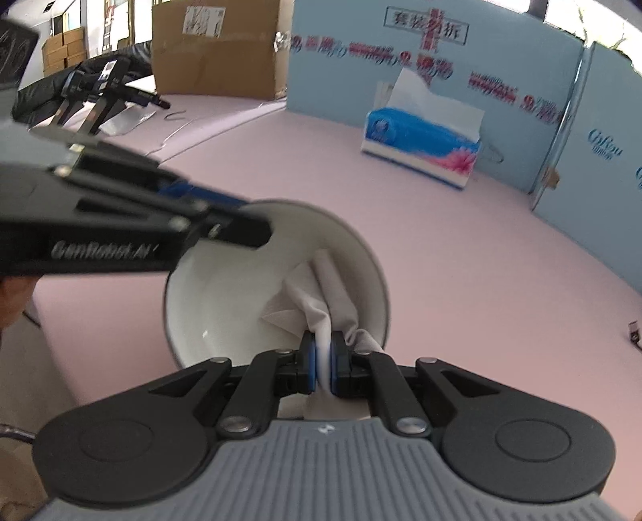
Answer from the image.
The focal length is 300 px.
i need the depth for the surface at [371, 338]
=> approx. 133mm
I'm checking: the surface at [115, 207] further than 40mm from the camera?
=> yes
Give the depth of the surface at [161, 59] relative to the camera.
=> approx. 559mm
